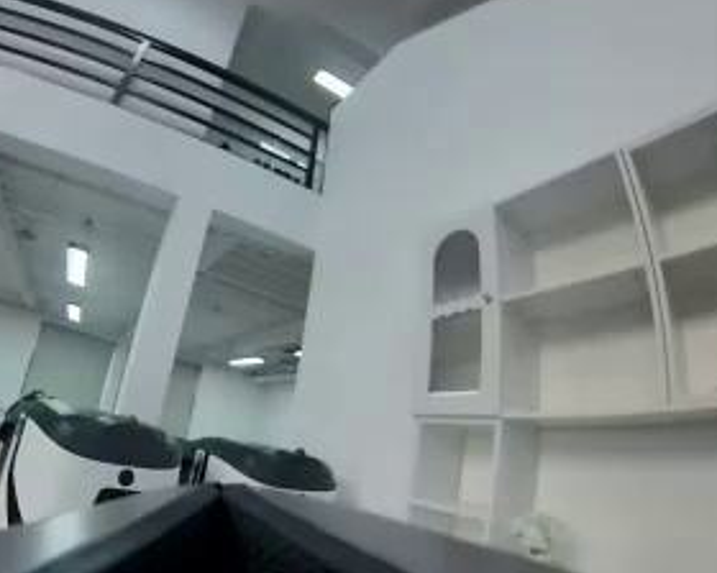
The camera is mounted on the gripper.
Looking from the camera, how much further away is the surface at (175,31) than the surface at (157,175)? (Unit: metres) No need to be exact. 0.7
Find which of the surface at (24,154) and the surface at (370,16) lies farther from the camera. surface at (370,16)
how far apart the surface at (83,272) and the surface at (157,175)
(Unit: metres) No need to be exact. 1.9
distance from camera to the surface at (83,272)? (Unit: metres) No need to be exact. 3.1
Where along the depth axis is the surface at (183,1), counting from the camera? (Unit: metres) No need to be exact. 2.9
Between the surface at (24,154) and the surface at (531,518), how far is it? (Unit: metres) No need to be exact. 2.8
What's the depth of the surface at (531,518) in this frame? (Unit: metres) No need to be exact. 0.9
